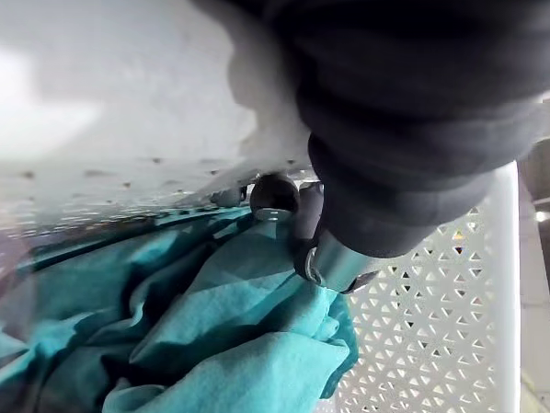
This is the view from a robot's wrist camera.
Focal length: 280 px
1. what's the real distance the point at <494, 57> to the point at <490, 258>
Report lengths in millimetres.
Approximately 165 millimetres
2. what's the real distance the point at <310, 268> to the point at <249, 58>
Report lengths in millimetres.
Approximately 73 millimetres
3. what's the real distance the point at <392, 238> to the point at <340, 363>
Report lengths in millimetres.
Approximately 104 millimetres
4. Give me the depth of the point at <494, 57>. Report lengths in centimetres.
Approximately 4.1 centimetres
